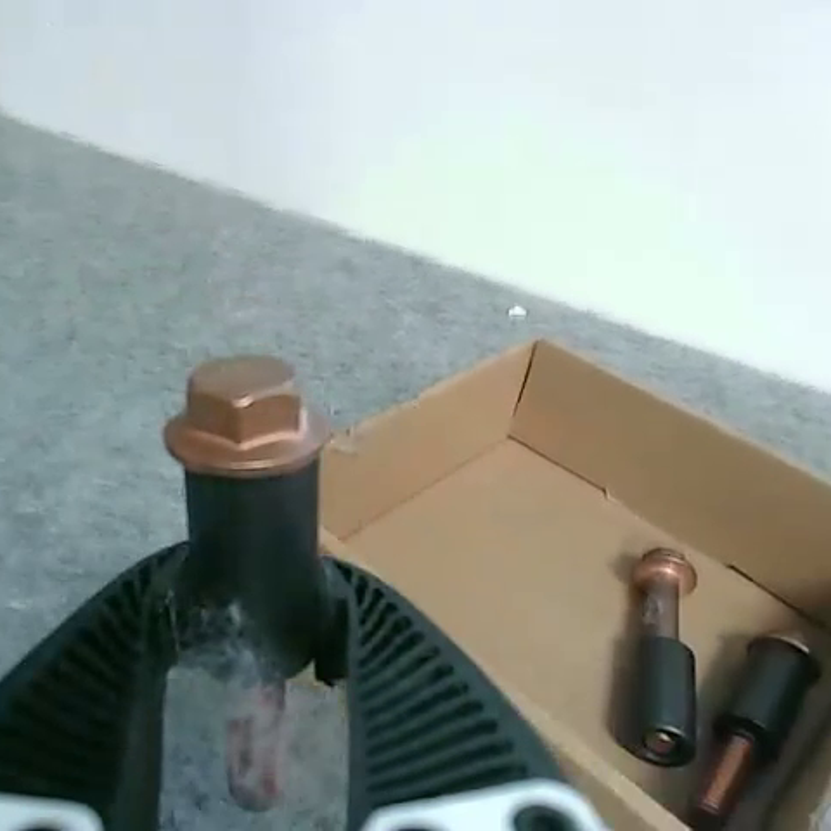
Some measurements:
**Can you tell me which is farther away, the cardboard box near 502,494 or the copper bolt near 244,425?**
cardboard box

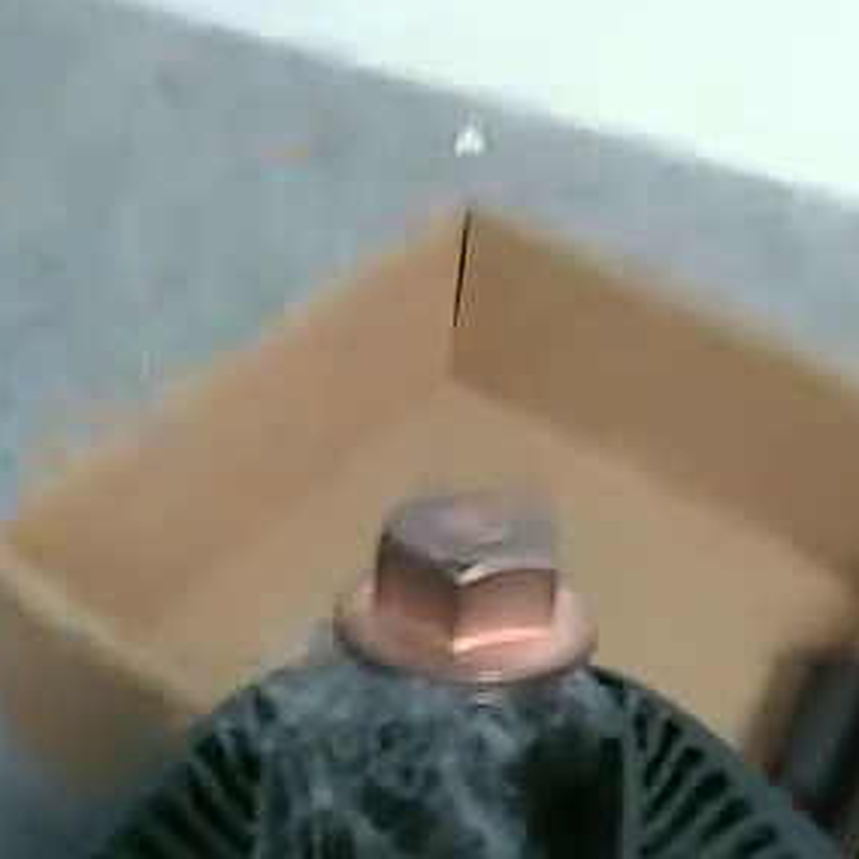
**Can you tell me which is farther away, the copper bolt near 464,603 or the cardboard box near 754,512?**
cardboard box

